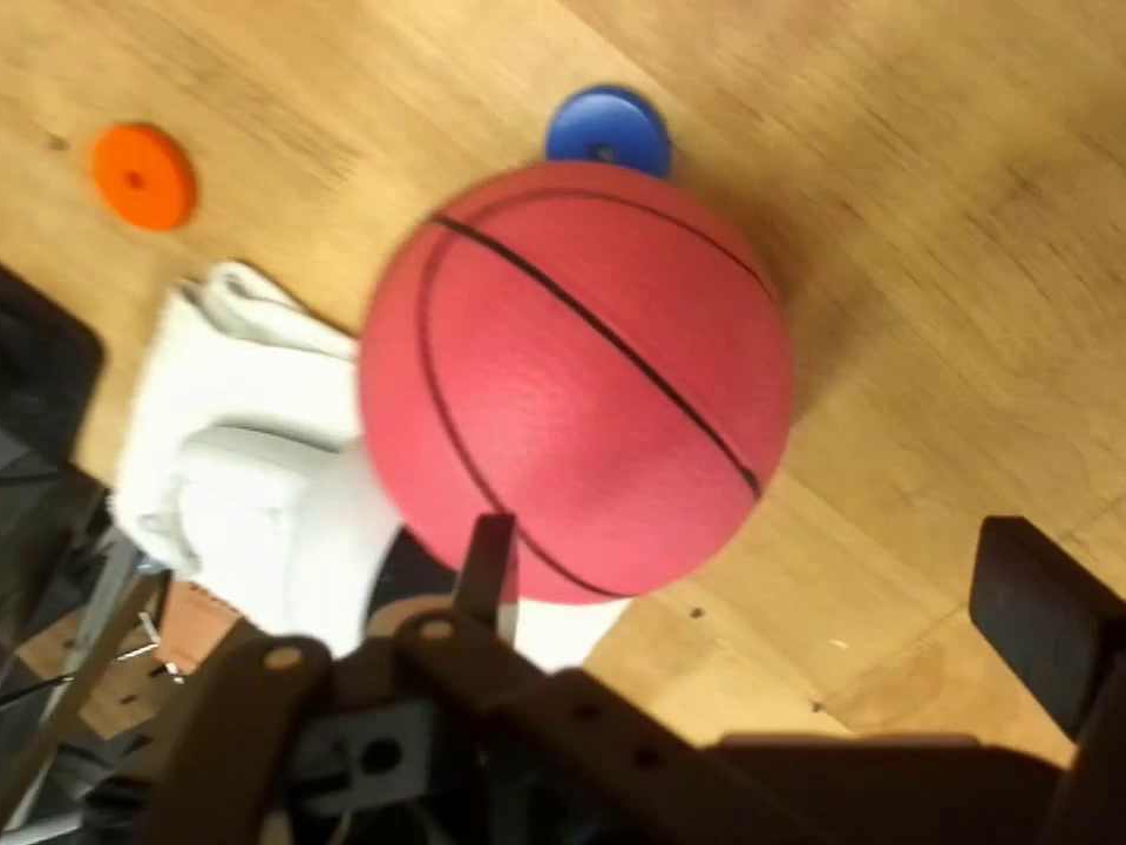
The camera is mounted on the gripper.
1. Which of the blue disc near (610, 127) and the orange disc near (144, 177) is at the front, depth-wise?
the blue disc
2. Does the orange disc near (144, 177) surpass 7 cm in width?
no
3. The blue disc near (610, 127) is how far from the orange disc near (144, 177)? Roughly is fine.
approximately 17 cm
